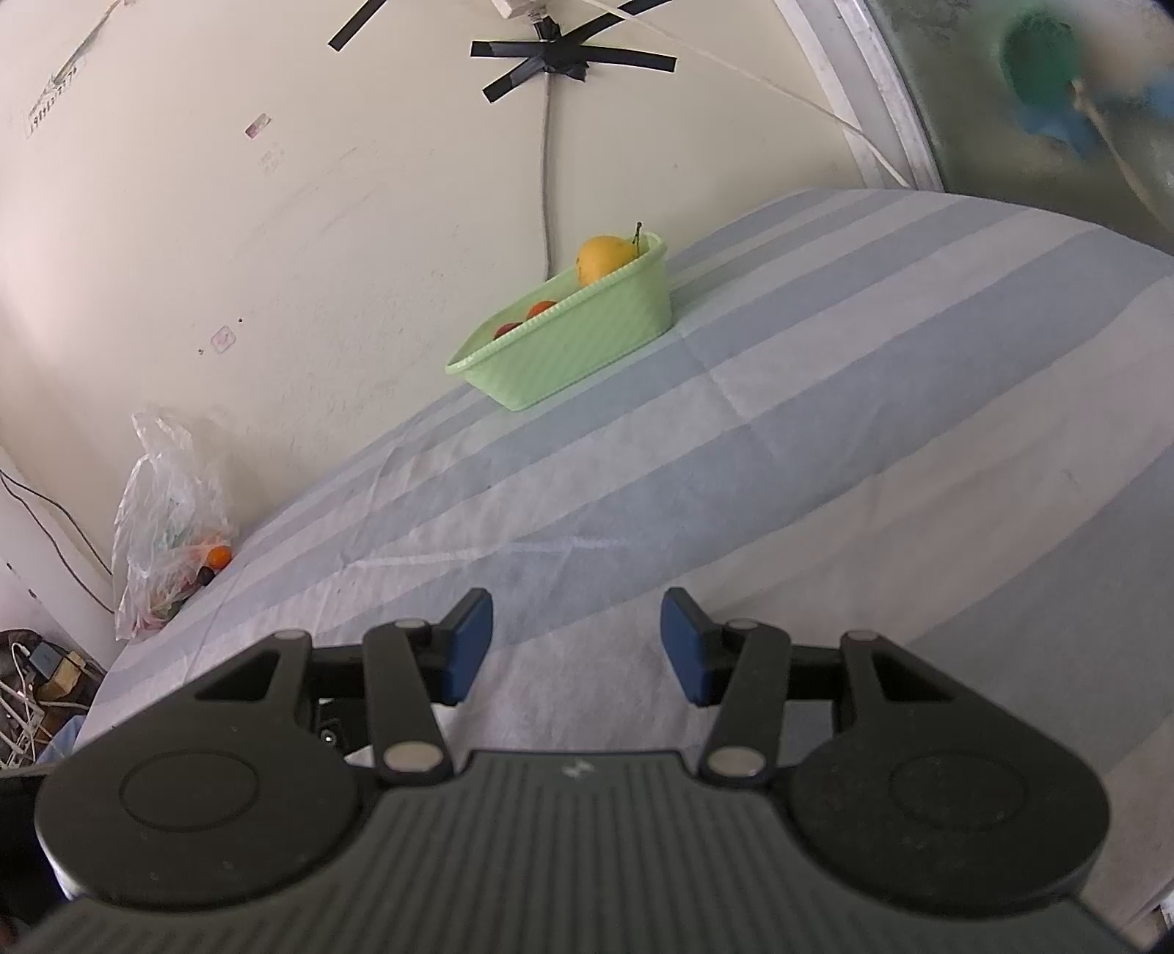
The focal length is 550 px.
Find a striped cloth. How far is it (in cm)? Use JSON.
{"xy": [902, 412], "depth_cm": 17.0}
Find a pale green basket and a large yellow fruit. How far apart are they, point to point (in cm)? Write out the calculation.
Pale green basket: pixel (601, 323), depth ~ 33.7 cm
Large yellow fruit: pixel (605, 253), depth ~ 40.3 cm
Offset across the image ~ 7.8 cm
Depth offset = 40.3 - 33.7 = 6.6 cm
Total distance = sqrt(offset across the image**2 + depth offset**2) = sqrt(7.8**2 + 6.6**2) = 10.2 cm
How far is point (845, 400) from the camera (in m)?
0.19
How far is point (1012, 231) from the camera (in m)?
0.21
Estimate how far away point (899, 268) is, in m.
0.24
